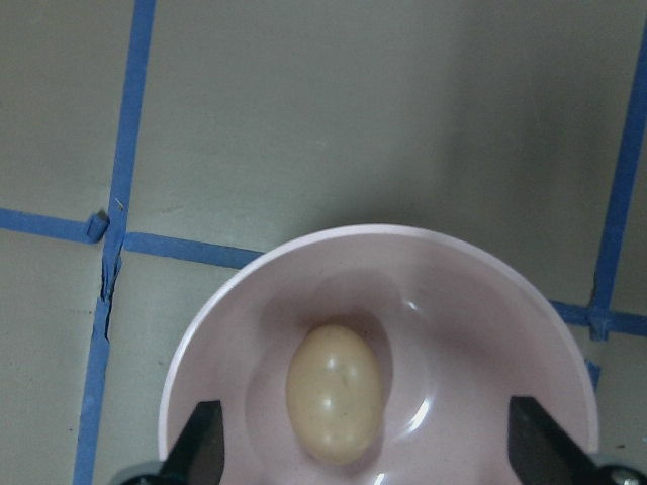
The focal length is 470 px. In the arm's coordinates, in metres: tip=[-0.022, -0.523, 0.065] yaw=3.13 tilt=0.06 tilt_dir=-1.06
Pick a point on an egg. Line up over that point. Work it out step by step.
Egg: at (334, 386)
Going straight down, the gripper lands at: (359, 381)
Gap right in the picture ≈ -0.011 m
Gap up in the picture ≈ -0.001 m
Picture right, in the arm's axes = (cos(yaw), sin(yaw)) = (cos(3.13), sin(3.13)) = (-1.000, 0.012)
Picture up, in the arm's axes = (-sin(yaw), cos(yaw)) = (-0.012, -1.000)
Move = gap right × picture right + gap up × picture up = -0.011 × (-1.000, 0.012) + (-0.001) × (-0.012, -1.000) = (0.011, 0.001) m
Target = tip + move = (-0.022, -0.523) + (0.011, 0.001) = (-0.011, -0.522) m
Distance to move = √(0.011² + 0.001²) = 0.011 m
Already lined up (within 0.02 m)? 0.011 < 0.02, so yes
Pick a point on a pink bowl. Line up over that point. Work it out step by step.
Pink bowl: at (463, 335)
Going straight down, the gripper lands at: (359, 381)
Gap right in the picture ≈ 0.046 m
Gap up in the picture ≈ 0.015 m
Picture right, in the arm's axes = (cos(yaw), sin(yaw)) = (cos(3.13), sin(3.13)) = (-1.000, 0.012)
Picture up, in the arm's axes = (-sin(yaw), cos(yaw)) = (-0.012, -1.000)
Move = gap right × picture right + gap up × picture up = 0.046 × (-1.000, 0.012) + 0.015 × (-0.012, -1.000) = (-0.046, -0.014) m
Target = tip + move = (-0.022, -0.523) + (-0.046, -0.014) = (-0.068, -0.537) m
Distance to move = √((-0.046)² + (-0.014)²) = 0.048 m
Already lined up (within 0.02 m)? 0.048 ≥ 0.02, so no
